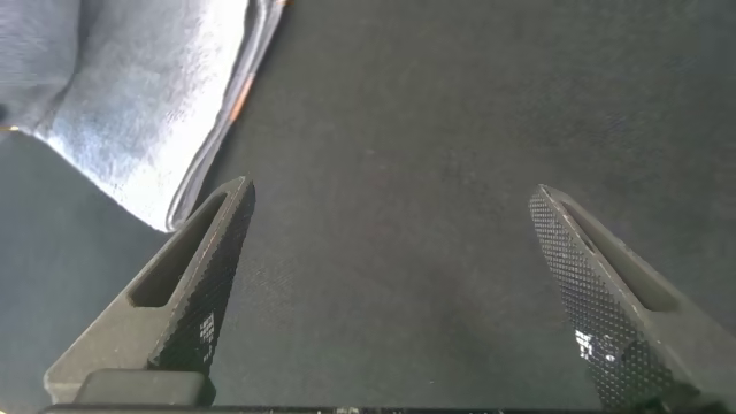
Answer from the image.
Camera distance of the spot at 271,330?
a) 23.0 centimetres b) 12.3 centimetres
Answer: a
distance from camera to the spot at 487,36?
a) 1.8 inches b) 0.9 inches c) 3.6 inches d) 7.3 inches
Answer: d
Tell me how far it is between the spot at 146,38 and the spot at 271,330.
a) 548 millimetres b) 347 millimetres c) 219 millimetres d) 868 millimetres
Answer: c
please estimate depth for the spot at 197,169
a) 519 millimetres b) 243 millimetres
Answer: b
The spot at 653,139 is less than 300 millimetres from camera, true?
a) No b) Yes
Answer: b
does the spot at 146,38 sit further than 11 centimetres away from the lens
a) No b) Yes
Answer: b
